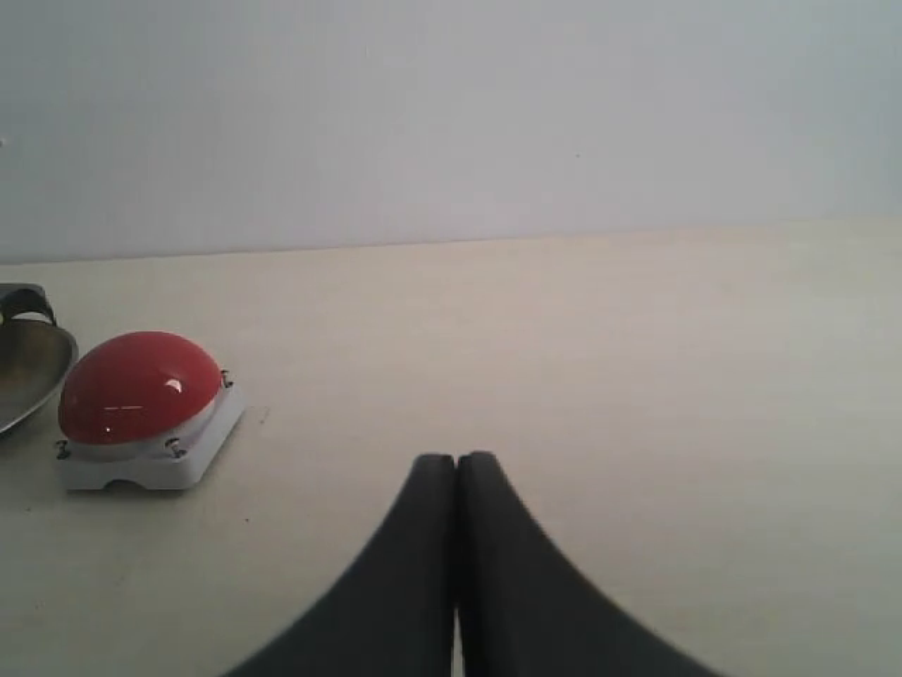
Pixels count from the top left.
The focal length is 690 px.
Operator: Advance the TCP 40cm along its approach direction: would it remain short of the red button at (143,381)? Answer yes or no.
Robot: No
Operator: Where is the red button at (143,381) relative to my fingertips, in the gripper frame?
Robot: Go 168mm left, 98mm down and 251mm forward.
